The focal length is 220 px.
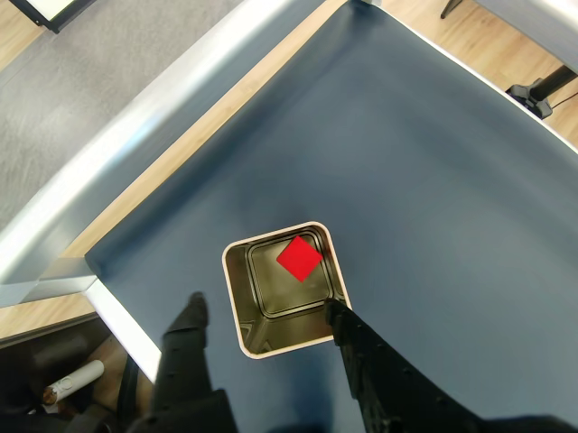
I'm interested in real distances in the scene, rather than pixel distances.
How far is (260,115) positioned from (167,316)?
20.8 centimetres

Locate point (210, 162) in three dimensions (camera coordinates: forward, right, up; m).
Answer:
(0.208, -0.067, 0.050)

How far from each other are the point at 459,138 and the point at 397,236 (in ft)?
0.337

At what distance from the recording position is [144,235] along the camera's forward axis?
0.213 metres

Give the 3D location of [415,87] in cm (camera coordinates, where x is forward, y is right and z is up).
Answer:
(19.8, 11.9, 11.5)

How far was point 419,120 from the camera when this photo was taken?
0.650ft

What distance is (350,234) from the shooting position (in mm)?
203

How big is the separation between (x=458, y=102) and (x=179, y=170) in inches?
10.26

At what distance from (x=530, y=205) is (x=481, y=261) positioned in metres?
0.066

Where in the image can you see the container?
(242,311)

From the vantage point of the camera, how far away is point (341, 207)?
0.203 meters

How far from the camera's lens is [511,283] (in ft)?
0.644

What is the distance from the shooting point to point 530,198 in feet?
0.637

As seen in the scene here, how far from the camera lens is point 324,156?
0.665 ft

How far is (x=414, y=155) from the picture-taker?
0.652 feet
